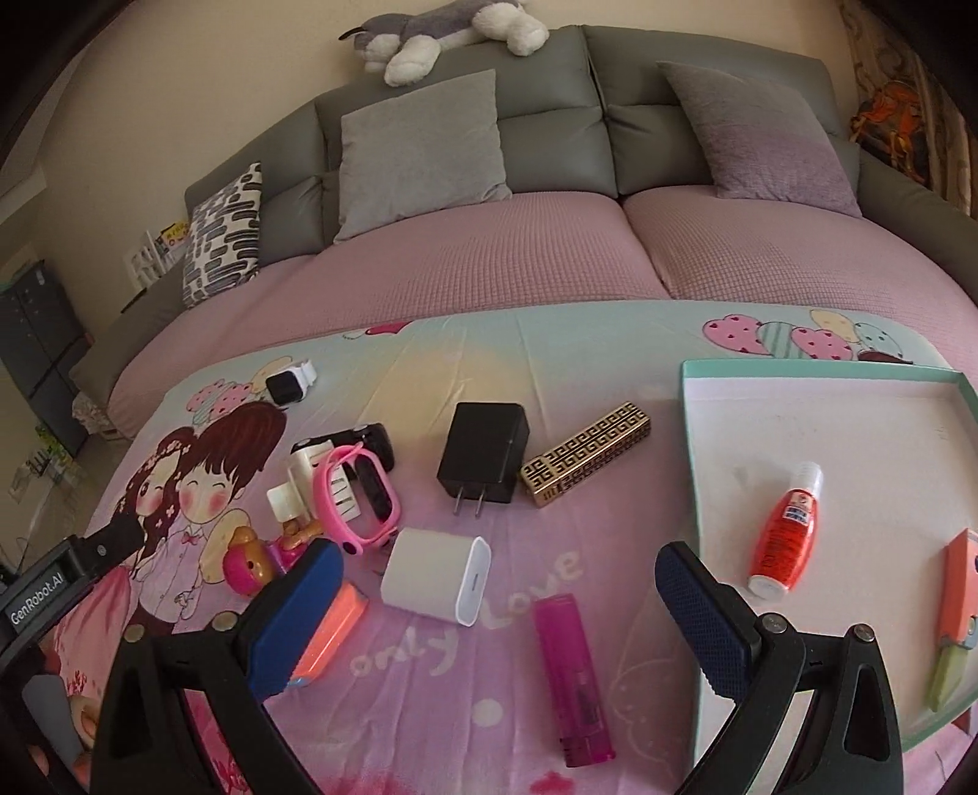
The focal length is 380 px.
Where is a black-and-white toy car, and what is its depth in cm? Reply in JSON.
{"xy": [363, 436], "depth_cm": 22.6}
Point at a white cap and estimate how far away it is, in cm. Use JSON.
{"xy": [808, 477], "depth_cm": 14.0}
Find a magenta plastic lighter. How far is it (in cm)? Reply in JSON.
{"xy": [573, 676], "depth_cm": 12.9}
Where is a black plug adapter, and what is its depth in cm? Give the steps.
Position in the image: (482, 456)
Edges: (472, 499), (496, 403)
Size in pixels = sqrt((496 - 472)^2 + (499 - 403)^2) = 99 px
Physical size ≈ 5.6 cm
Depth = focal length * physical size / size in pixels = 380 * 5.6 / 99 = 21.5 cm
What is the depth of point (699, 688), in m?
0.112
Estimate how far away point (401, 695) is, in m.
0.143
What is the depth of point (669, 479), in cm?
18.9
